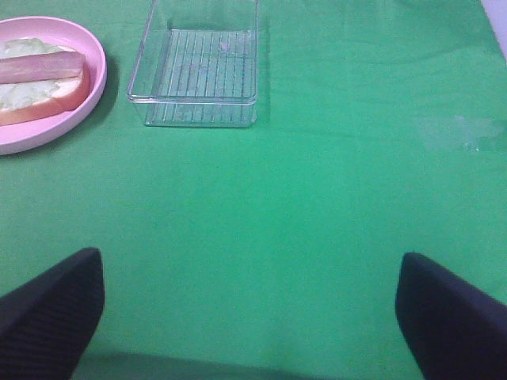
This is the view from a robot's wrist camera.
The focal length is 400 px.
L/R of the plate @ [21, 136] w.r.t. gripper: left
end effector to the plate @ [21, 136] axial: 307 mm
